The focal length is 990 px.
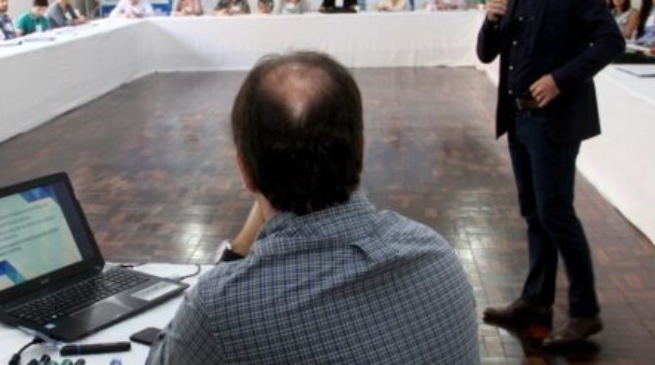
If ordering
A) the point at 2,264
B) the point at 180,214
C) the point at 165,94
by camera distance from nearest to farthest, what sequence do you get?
the point at 2,264, the point at 180,214, the point at 165,94

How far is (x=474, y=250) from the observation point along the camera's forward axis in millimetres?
4425

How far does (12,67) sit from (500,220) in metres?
4.11

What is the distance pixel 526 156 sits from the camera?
131 inches

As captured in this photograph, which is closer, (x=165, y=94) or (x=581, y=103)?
(x=581, y=103)

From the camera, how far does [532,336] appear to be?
344 centimetres

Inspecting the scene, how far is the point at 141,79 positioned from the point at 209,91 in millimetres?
1459

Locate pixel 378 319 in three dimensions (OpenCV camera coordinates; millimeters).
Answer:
(63, 173, 1258)

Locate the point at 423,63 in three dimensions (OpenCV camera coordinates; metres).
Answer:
(1.11, -1.40, 11.74)

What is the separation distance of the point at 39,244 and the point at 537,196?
5.86ft

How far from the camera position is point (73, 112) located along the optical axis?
27.9 ft

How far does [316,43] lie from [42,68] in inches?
169

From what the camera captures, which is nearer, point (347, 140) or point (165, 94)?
point (347, 140)

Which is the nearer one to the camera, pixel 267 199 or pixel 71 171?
pixel 267 199

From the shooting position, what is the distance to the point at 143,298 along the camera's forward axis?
1903mm

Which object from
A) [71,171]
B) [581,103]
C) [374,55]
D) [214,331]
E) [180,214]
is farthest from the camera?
[374,55]

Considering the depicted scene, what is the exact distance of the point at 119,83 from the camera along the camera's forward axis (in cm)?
1024

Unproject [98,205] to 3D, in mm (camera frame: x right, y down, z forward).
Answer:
(-1221, 123, 5186)

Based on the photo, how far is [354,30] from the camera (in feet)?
38.2

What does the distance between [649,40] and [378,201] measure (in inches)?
188

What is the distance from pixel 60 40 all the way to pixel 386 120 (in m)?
3.00

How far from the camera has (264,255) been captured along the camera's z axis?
4.18ft

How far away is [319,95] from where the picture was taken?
50.4 inches
